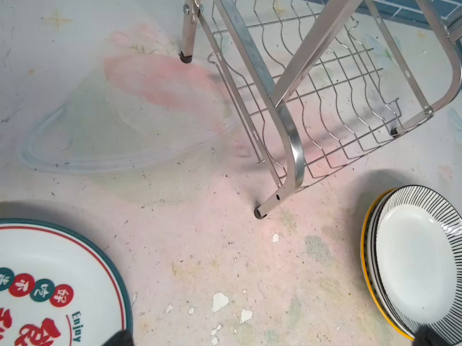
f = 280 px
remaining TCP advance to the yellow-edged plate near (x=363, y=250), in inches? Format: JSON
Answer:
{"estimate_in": 8.9}
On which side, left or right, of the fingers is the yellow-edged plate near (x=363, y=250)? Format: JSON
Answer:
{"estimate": "right"}
